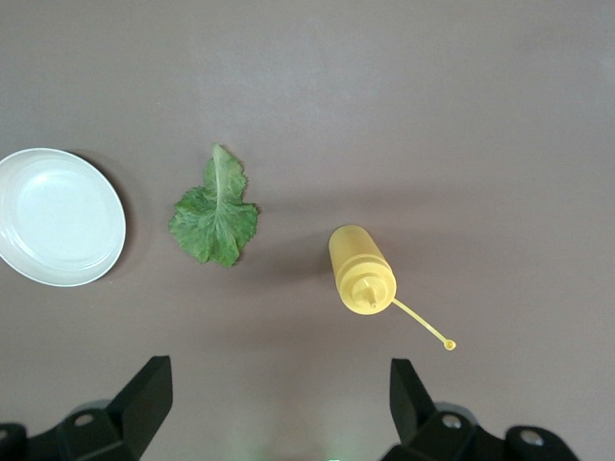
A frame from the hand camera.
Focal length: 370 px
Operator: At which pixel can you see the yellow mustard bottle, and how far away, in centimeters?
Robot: 361,269, 39.3cm
